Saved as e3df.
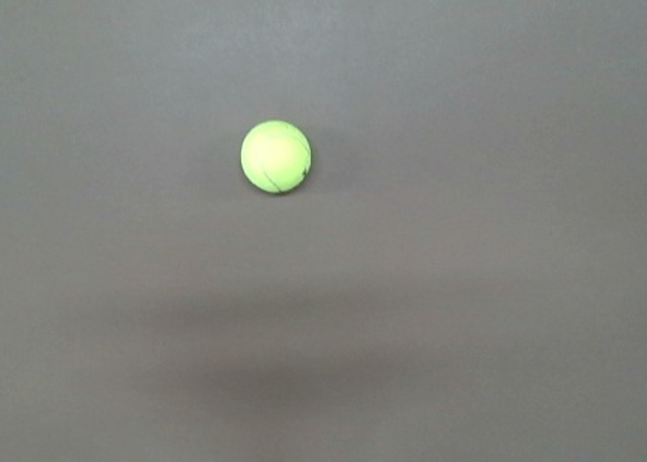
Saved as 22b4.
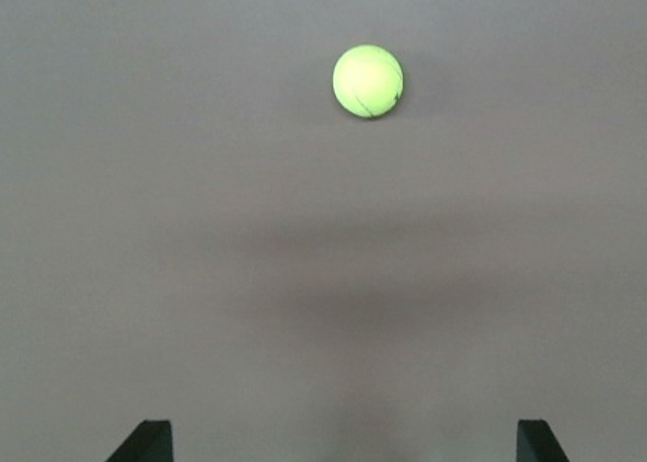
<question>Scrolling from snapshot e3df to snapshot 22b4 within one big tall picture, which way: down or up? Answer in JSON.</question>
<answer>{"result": "down"}</answer>
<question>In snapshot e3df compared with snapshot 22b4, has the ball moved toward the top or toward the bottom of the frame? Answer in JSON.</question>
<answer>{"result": "toward the bottom"}</answer>
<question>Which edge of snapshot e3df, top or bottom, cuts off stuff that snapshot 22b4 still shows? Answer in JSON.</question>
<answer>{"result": "bottom"}</answer>
